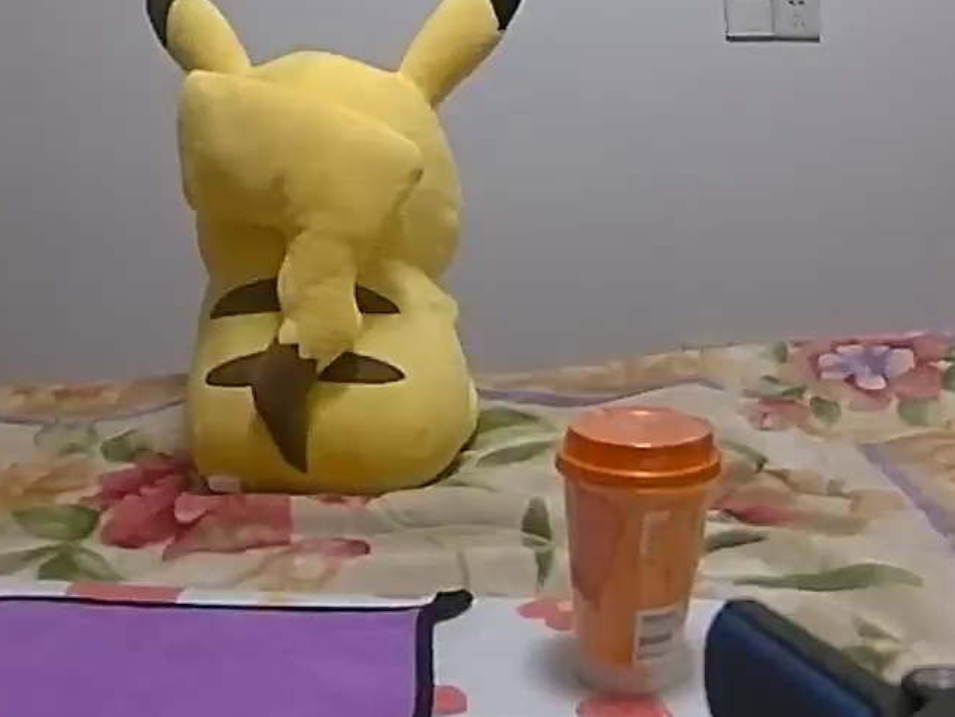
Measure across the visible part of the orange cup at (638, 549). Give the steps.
Real span ≈ 6.8 cm
Endpoints: (568, 549), (702, 549)
Span in the image = 702 - 568 = 134 px
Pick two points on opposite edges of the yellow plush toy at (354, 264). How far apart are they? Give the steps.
Real span ≈ 36.3 cm
Endpoints: (341, 57), (369, 491)
Span in the image = √((369 - 341)² + (491 - 57)²) = 435 px
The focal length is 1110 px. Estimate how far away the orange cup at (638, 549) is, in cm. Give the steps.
Distance = focal length × real span / span in the image = 1110 × 6.8 / 134 = 56.3 cm
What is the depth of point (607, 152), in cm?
183.8
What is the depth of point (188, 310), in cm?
198.6
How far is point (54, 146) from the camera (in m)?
1.946
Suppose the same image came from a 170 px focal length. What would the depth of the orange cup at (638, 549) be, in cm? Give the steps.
Distance = focal length × real span / span in the image = 170 × 6.8 / 134 = 8.6 cm
